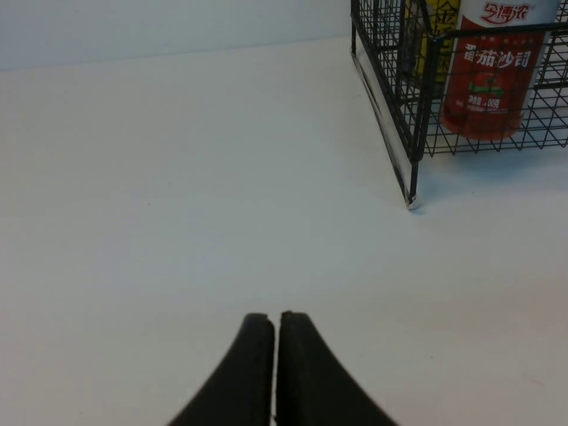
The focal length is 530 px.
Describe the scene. A mostly empty, pale tabletop fills the view, with a black wire rack at the top right. The rack holds a red bottle with Chinese writing on its label and a yellow item beside it. Dark gripper fingers poke in from the bottom edge.
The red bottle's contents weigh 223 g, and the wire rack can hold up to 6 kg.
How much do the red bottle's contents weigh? The red bottle's contents weigh 223 g.
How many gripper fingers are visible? Two
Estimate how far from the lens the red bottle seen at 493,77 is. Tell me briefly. Close to 11.9in.
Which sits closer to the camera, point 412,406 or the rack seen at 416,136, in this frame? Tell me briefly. The closer one is point 412,406.
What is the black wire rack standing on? Table
